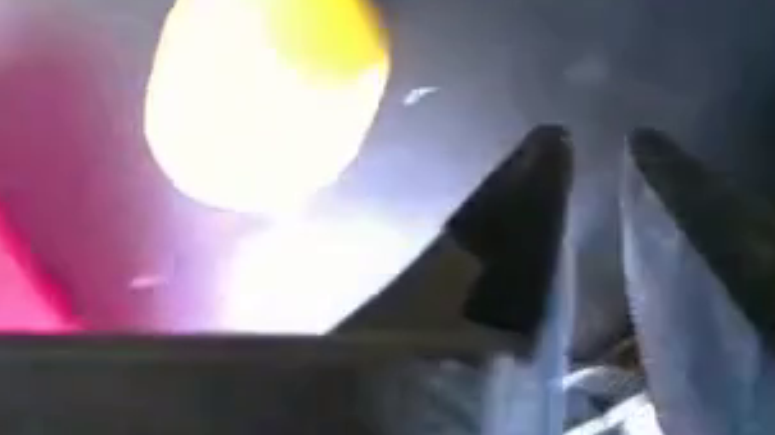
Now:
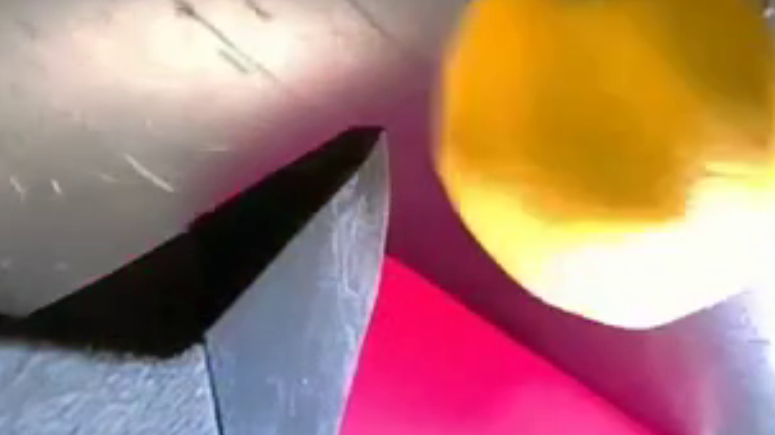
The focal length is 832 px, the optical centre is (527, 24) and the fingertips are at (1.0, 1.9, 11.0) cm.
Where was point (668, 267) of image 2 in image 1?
[263, 141]
